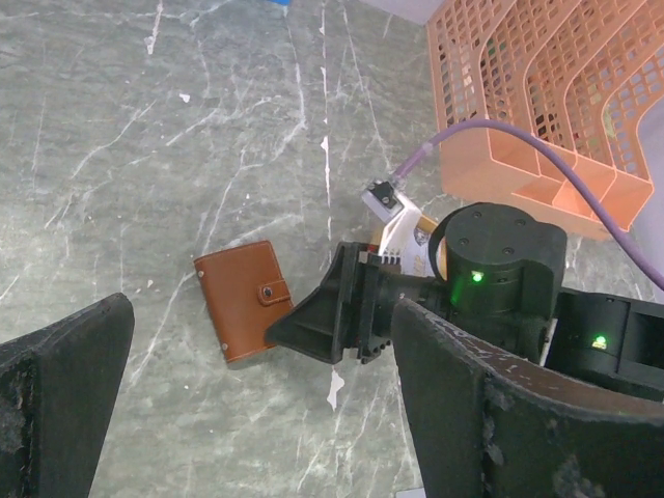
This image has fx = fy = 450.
how wide would u say the small brown leather card holder is 8.0cm
